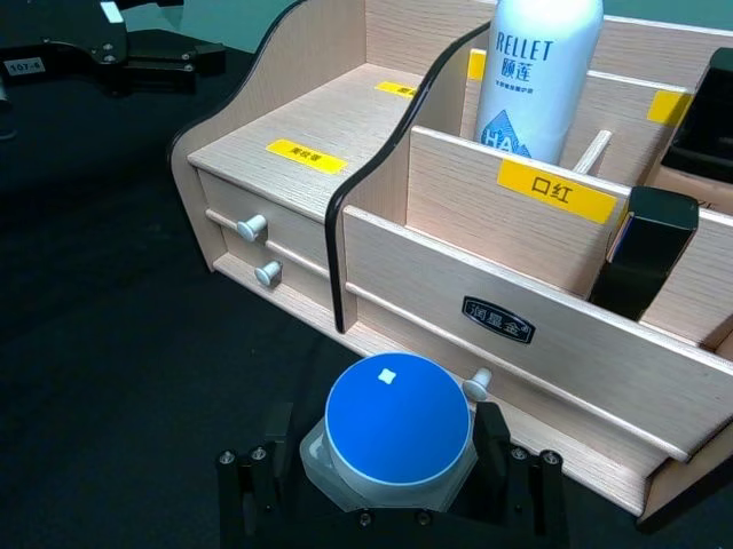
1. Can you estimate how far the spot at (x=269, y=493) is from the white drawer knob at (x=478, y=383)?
4.5 inches
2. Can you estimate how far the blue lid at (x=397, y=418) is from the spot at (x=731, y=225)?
5.5 inches
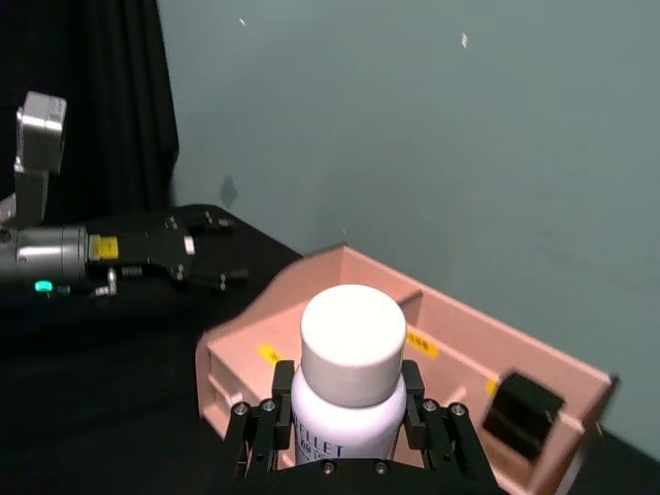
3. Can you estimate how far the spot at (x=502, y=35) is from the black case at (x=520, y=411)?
14.6 inches
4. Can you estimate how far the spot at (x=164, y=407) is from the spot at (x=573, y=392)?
14.3 inches
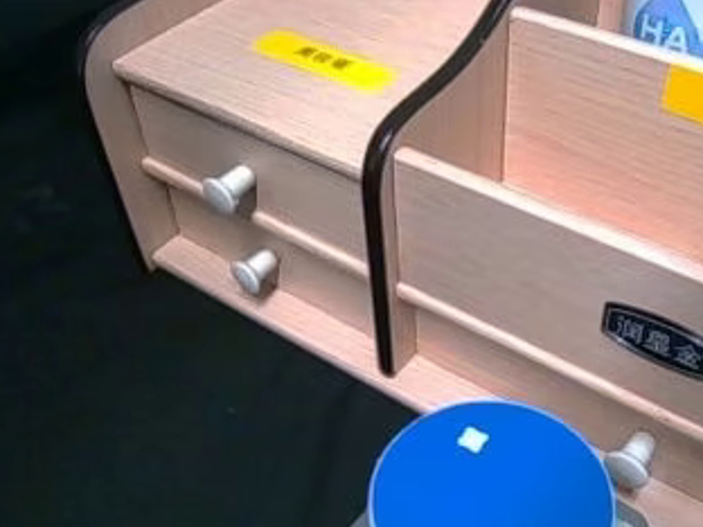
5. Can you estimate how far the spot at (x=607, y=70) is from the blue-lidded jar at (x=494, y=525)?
4.9 inches
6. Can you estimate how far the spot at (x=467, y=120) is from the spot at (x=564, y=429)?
3.7 inches
